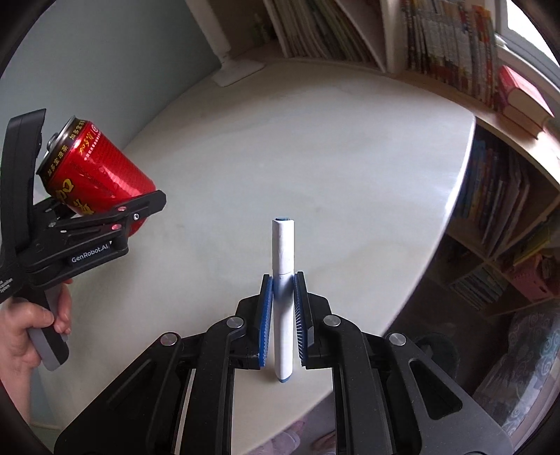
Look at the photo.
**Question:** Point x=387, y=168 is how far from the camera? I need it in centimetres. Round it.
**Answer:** approx. 20 centimetres

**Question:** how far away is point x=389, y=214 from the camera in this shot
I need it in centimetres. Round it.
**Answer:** approx. 18 centimetres

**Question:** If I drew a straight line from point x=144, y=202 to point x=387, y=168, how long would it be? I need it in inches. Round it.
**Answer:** approx. 9 inches

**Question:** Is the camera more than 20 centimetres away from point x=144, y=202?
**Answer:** no

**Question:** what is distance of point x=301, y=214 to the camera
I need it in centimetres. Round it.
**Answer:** approx. 20 centimetres

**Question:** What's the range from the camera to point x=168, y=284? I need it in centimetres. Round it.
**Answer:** approx. 21 centimetres

